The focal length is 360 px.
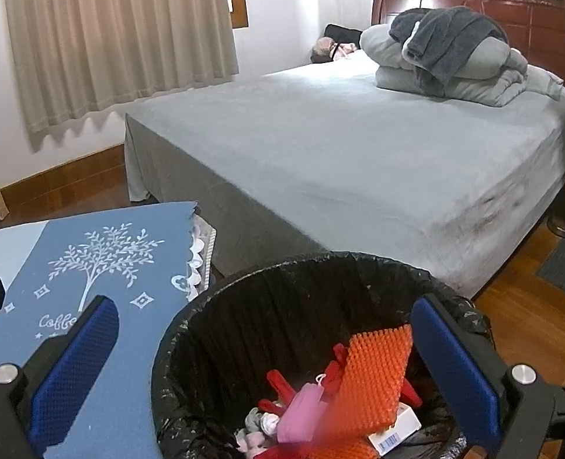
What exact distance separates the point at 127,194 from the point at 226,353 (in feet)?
5.75

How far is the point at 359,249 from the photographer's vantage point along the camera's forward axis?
1.979 ft

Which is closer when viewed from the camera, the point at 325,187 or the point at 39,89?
the point at 325,187

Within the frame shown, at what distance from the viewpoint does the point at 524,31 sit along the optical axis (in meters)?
1.55

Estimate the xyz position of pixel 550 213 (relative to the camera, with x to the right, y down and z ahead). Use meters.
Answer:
(1.218, -0.045, 1.290)

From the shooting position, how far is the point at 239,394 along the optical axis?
43.2cm

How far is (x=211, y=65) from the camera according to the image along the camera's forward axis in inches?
89.90

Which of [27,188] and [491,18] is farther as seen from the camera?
[27,188]

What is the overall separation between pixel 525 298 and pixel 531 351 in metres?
0.23

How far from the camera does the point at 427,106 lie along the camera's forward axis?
123.7 centimetres

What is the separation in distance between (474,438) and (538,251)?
4.644ft

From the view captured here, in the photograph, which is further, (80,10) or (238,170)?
(80,10)

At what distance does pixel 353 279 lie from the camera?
0.45 metres

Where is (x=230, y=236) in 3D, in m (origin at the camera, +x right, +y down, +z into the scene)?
(-0.146, 0.021, 1.003)

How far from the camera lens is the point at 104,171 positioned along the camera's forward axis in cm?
220.1

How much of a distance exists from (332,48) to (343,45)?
97 millimetres

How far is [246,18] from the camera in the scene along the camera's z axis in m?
2.37
